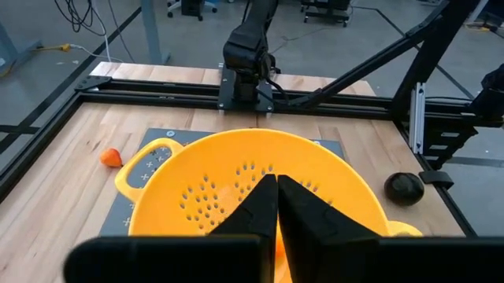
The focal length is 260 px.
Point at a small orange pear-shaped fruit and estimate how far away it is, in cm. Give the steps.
Pixel: (109, 156)
Opposite edges: (100, 157), (120, 157)
Apparent span = 120 - 100 = 20 px
Actual span ≈ 3.2 cm
Depth = focal length · actual span / apparent span = 260 · 3.2 / 20 = 41.6 cm
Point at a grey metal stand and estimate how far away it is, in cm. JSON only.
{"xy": [12, 56], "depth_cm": 212.4}
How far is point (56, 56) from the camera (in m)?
2.300
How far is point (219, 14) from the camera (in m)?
3.454
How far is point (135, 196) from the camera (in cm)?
15.0
